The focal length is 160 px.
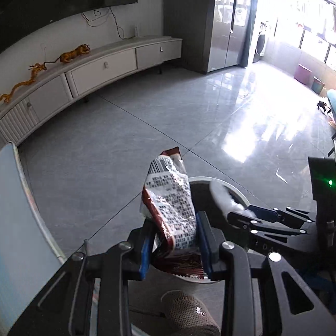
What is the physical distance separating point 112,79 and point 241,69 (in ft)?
5.699

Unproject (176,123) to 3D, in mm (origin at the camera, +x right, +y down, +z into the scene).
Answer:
(52, -270, 929)

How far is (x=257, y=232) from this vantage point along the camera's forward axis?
0.131 meters

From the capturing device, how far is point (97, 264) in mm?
65

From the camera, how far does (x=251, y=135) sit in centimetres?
88.4

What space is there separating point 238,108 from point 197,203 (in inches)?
37.48

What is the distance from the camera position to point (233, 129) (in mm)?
910

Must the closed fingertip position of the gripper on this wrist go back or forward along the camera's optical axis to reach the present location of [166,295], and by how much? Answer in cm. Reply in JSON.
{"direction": "forward", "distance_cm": 26.5}

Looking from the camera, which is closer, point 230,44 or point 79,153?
point 79,153

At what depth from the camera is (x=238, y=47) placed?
4.790 feet

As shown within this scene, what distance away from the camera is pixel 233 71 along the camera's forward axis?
1.603 m

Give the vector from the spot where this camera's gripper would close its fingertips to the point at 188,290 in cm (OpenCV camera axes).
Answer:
(5.8, 38.6, 29.8)

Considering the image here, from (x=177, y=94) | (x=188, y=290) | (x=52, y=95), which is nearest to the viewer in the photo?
(x=188, y=290)

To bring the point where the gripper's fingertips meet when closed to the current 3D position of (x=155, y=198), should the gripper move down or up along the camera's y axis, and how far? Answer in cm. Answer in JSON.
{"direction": "up", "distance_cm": 2.0}

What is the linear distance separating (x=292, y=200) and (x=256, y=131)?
1.665 feet

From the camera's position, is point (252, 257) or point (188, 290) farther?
point (188, 290)

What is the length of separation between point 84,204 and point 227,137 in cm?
82.6

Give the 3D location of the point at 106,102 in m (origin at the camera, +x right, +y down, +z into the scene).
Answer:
(-0.487, -0.513, 1.106)

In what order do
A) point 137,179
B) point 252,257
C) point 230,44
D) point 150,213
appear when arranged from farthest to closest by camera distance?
point 230,44 → point 137,179 → point 150,213 → point 252,257

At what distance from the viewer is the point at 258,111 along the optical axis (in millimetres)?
1055

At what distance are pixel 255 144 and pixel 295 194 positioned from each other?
382 millimetres

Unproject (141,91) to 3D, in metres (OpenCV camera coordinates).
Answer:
(-0.222, -0.623, 1.184)

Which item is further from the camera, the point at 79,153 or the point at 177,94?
the point at 177,94

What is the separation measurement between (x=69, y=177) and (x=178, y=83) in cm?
115.5

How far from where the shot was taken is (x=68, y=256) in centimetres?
48.0

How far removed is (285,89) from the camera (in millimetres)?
1487

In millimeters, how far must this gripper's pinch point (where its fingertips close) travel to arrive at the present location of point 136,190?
557
